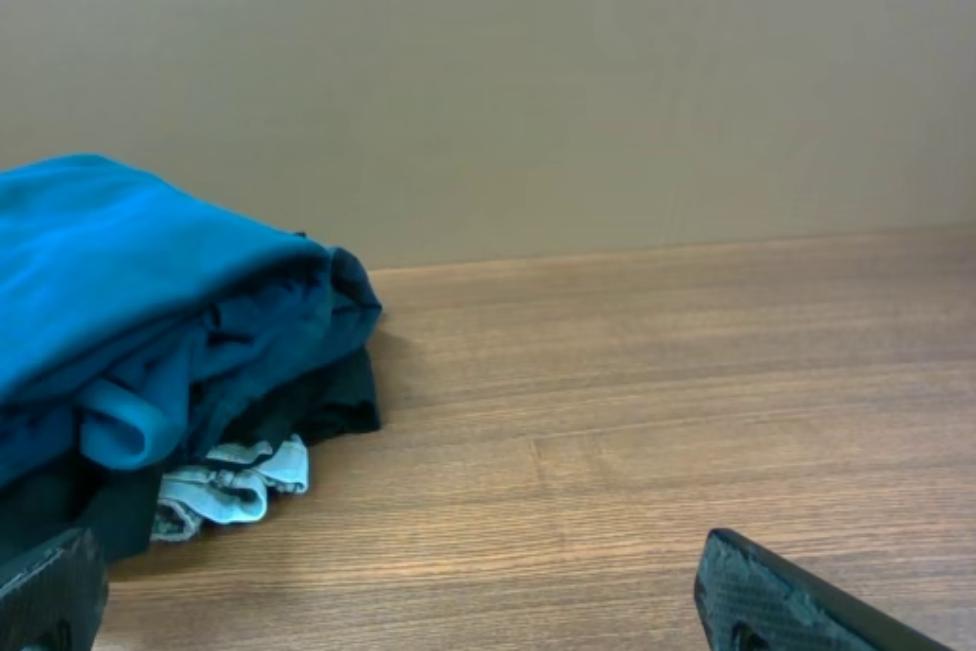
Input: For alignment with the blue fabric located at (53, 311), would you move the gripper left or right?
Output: left
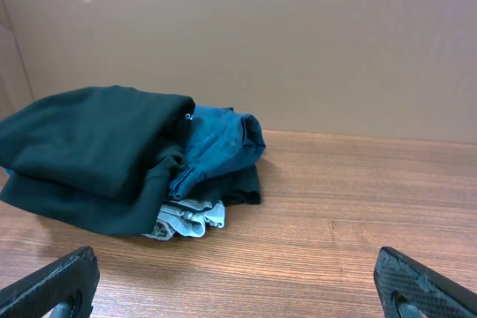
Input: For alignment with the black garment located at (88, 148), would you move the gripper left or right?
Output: left
